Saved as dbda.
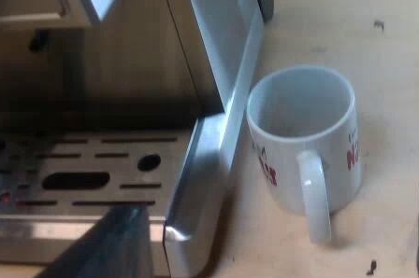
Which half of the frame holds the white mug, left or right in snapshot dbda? right
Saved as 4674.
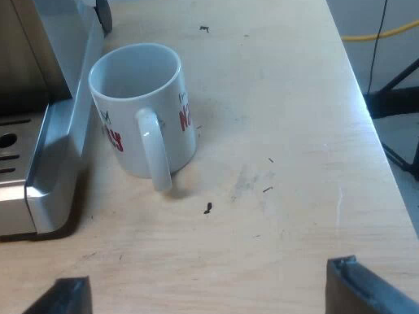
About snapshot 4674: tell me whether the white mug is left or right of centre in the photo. left
